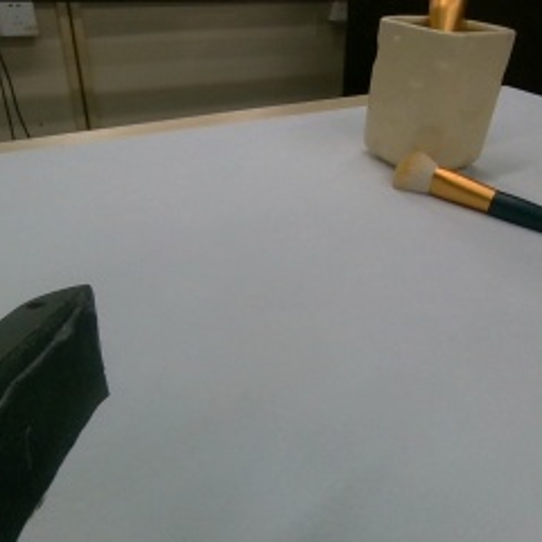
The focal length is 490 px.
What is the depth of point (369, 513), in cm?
16.3
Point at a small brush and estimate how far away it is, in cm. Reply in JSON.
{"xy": [421, 177], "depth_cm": 36.6}
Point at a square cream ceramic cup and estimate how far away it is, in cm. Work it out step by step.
Location: (436, 68)
Endpoints: (371, 82), (496, 102)
Size in the image = √((496 − 371)² + (102 − 82)²) = 127 px
Actual size ≈ 9.9 cm
Depth = focal length × actual size ÷ size in the image = 490 × 9.9 ÷ 127 = 38.2 cm
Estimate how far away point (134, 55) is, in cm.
146.0
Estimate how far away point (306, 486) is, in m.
0.170
